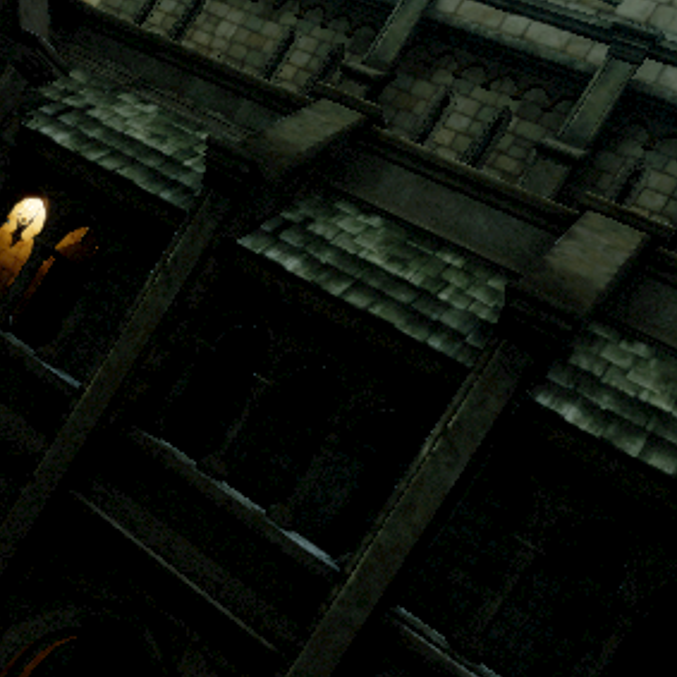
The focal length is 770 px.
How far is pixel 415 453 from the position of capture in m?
8.05

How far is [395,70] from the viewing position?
1393cm

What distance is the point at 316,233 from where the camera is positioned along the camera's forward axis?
29.7ft

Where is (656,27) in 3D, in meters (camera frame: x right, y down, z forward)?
(4.59, -4.60, 12.96)

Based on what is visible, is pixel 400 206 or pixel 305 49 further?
pixel 305 49

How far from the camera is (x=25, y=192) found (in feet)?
31.8

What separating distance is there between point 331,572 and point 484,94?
29.5 ft

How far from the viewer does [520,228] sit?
943 centimetres

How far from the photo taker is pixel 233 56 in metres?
14.7

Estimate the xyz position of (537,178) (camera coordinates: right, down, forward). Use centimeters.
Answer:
(280, -233, 1233)

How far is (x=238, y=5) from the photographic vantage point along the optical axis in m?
15.0

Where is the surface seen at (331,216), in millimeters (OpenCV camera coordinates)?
(-176, -1419, 9384)

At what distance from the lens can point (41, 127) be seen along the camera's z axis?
31.2 feet

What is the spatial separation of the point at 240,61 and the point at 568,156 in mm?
6259

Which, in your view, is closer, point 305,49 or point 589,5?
point 589,5

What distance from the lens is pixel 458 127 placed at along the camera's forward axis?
1342 centimetres

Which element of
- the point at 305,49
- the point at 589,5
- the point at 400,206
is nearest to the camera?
the point at 400,206

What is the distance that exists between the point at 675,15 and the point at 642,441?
323 inches

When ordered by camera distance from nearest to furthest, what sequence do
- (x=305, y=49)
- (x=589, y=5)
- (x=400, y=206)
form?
(x=400, y=206) < (x=589, y=5) < (x=305, y=49)

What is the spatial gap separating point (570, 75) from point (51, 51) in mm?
8028

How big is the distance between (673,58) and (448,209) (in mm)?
5319

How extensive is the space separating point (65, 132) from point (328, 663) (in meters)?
7.05
